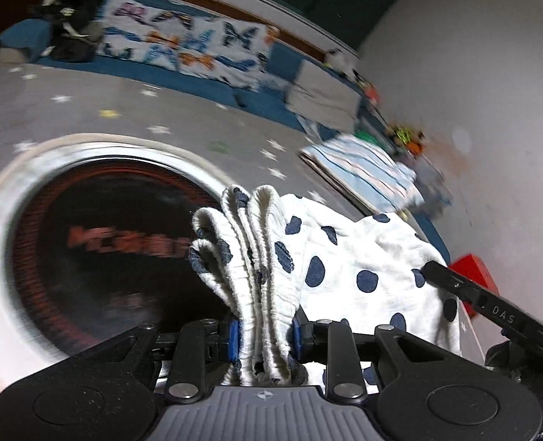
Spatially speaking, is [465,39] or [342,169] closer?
[342,169]

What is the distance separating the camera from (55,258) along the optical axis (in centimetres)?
16.7

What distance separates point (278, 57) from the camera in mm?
1727

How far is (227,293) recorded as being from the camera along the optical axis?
5.15 inches

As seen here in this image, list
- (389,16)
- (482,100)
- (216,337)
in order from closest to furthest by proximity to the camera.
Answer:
1. (216,337)
2. (482,100)
3. (389,16)

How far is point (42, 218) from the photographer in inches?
7.03

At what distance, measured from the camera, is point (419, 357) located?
7.8 cm

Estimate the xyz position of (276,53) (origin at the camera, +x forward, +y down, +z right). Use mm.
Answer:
(1705, -1151, 38)

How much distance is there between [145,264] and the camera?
210 mm

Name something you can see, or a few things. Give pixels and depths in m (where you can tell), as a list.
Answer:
- round bin (86, 248): 0.188 m
- white garment (340, 262)

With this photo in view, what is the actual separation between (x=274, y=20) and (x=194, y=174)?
2.438 metres

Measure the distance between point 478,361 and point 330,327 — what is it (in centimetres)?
50.8

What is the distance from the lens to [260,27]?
1.512m

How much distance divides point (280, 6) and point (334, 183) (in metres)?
2.382

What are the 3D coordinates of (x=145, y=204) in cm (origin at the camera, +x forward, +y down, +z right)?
(25.1, -1.7, -11.9)

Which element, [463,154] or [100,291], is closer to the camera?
[100,291]

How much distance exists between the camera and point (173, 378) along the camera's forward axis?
0.205 feet

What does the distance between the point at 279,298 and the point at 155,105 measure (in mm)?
374
